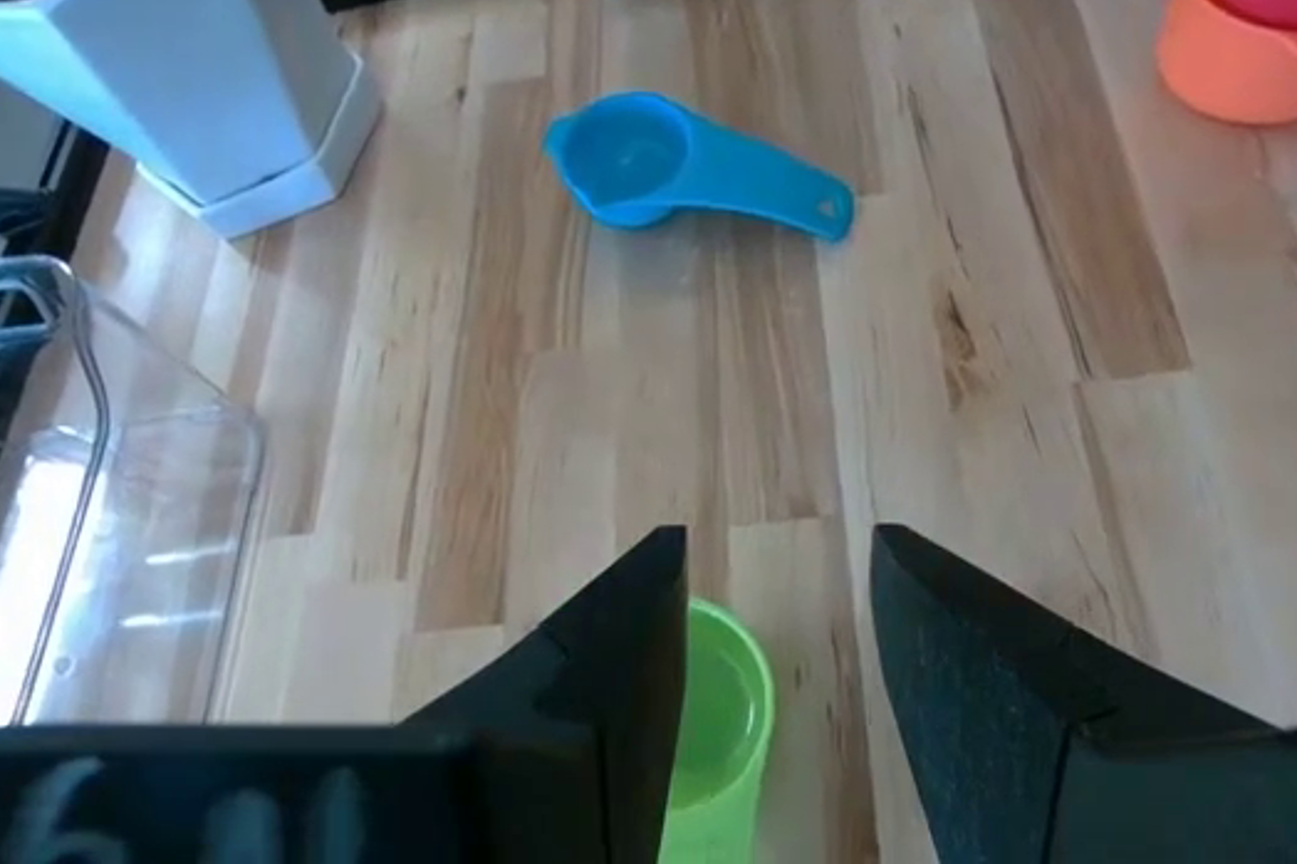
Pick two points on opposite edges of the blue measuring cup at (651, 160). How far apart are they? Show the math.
True span ≈ 12.0 cm
Edge pixels: (549, 154), (823, 171)
Apparent span = √((823 - 549)² + (171 - 154)²) = 275 px
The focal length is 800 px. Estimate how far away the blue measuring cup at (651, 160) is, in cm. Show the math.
Distance from the camera = focal length × true span / apparent span = 800 × 12.0 / 275 = 34.9 cm
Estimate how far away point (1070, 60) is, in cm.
36.1
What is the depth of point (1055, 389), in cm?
30.1
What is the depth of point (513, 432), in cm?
34.2
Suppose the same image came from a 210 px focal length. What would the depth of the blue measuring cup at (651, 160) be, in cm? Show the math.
Distance from the camera = focal length × true span / apparent span = 210 × 12.0 / 275 = 9.2 cm
